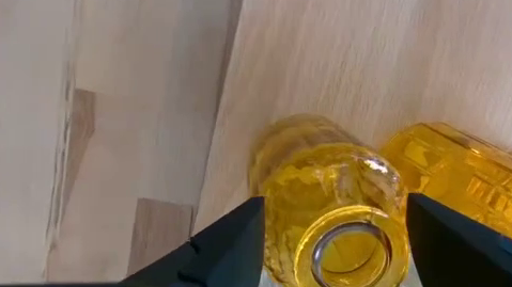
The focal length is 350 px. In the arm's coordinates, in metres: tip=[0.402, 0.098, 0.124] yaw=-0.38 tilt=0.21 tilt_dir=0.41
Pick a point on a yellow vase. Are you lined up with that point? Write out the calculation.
Yellow vase: pixel (329, 186)
Going straight down, the gripper lands at: (337, 211)
Offset right in the picture ≈ -0.002 m
Offset up in the picture ≈ 0.008 m
Picture right, in the arm's axes = (cos(yaw), sin(yaw)) = (cos(-0.38), sin(-0.38)) = (0.929, -0.371)
Picture up, in the arm's axes = (-sin(yaw), cos(yaw)) = (0.371, 0.929)
Move = offset right × picture right + offset up × picture up = -0.002 × (0.929, -0.371) + 0.008 × (0.371, 0.929) = (0.001, 0.008) m
Target = tip + move = (0.402, 0.098) + (0.001, 0.008) = (0.403, 0.106) m
Length of the move = √(0.001² + 0.008²) = 0.008 m
Lined up (within 0.02 m)? 0.008 < 0.02, so yes
